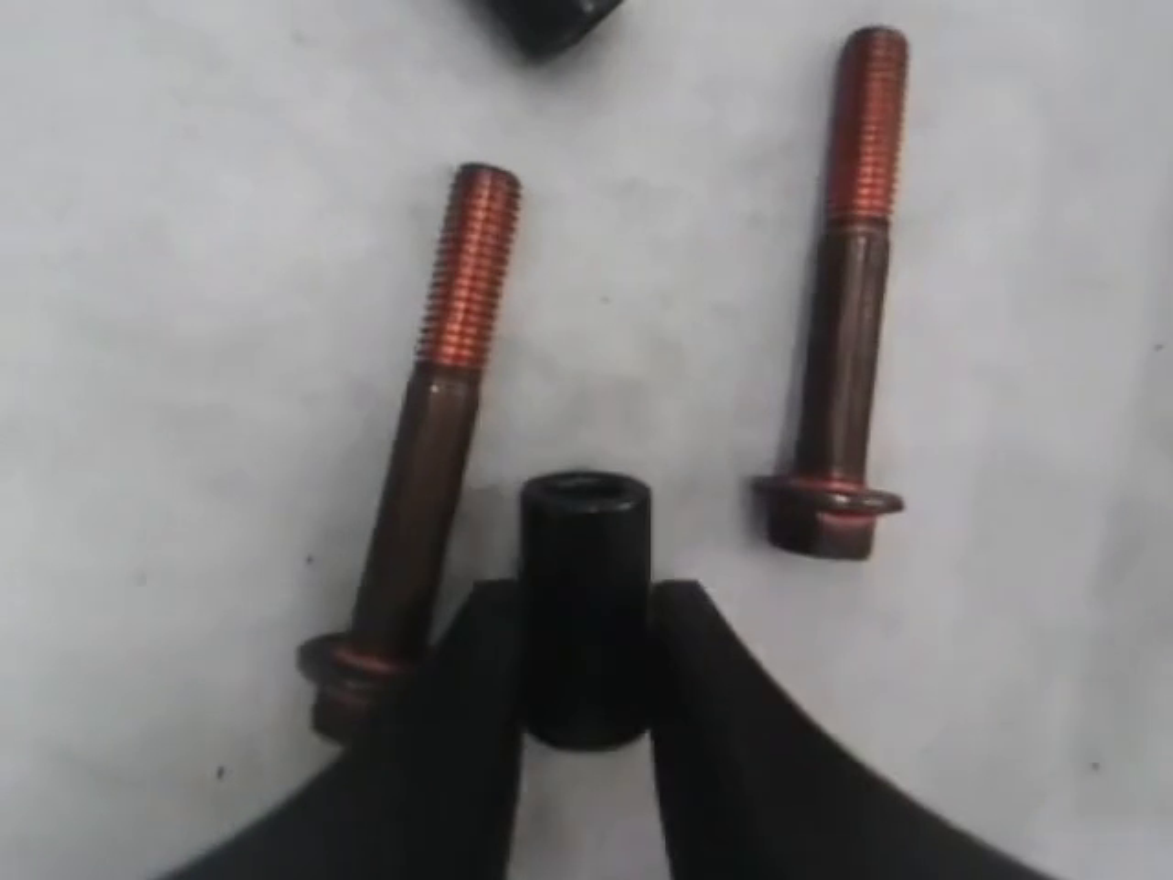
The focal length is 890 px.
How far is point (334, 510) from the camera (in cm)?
12.2
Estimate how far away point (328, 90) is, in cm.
11.7
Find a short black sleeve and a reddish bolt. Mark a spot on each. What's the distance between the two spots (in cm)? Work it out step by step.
Short black sleeve: pixel (587, 550), depth ~ 10.4 cm
Reddish bolt: pixel (418, 461), depth ~ 11.4 cm
Offset in the image plane ~ 2.4 cm
Depth offset = 11.4 - 10.4 = 1.0 cm
Straight-line distance = sqrt(offset in the image plane**2 + depth offset**2) = sqrt(2.4**2 + 1.0**2) = 2.6 cm
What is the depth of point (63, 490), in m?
0.11
